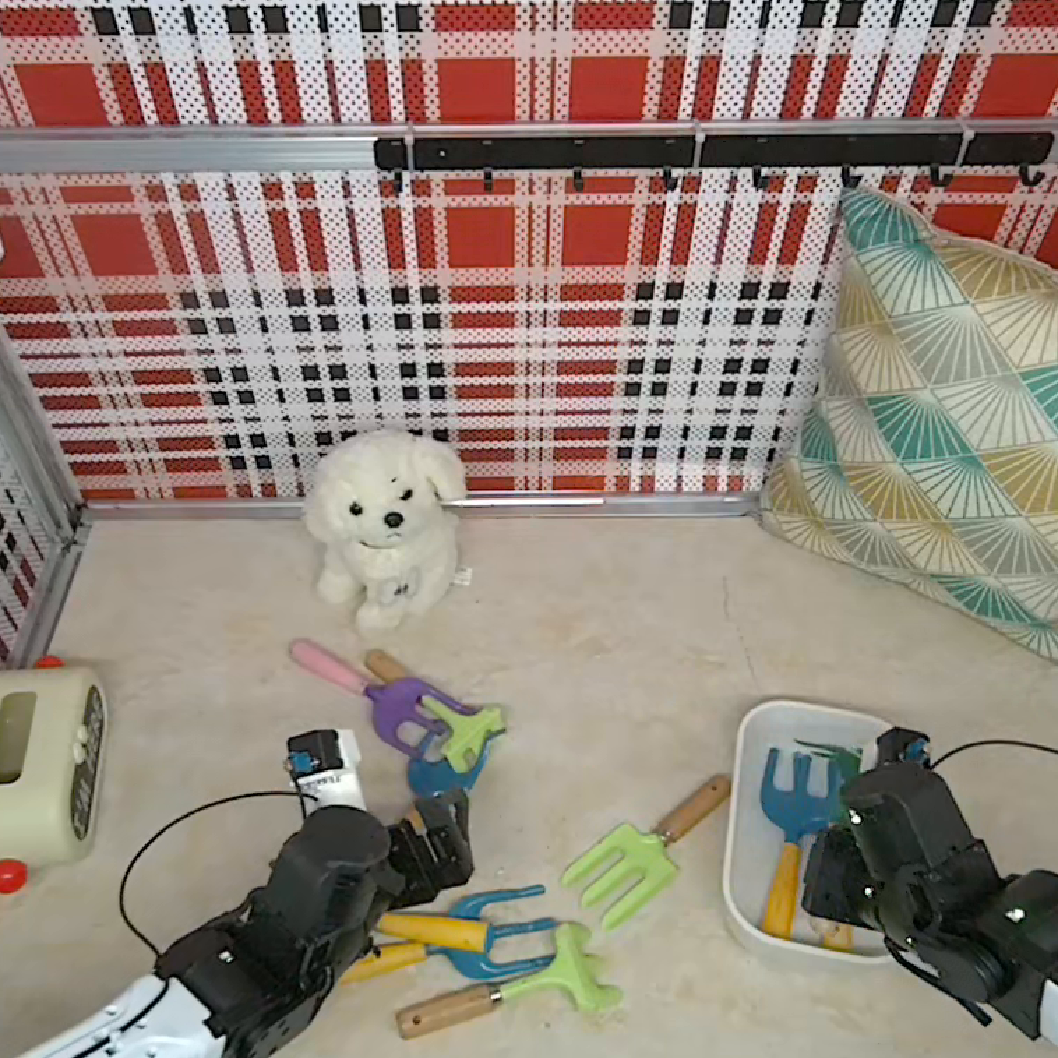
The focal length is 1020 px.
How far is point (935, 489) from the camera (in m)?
0.993
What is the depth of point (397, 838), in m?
0.734
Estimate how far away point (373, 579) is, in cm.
106.9
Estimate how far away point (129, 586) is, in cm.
116.8
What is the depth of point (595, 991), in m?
0.859
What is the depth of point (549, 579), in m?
1.164
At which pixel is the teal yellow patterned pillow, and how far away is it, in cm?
(1000, 444), 93.7 cm
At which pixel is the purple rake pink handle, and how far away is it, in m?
(404, 718), 1.028 m
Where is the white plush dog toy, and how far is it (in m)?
(380, 505), 0.990 m
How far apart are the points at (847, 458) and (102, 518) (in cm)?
87.3
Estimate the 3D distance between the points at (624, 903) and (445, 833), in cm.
25.0
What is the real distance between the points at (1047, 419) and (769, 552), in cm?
35.9
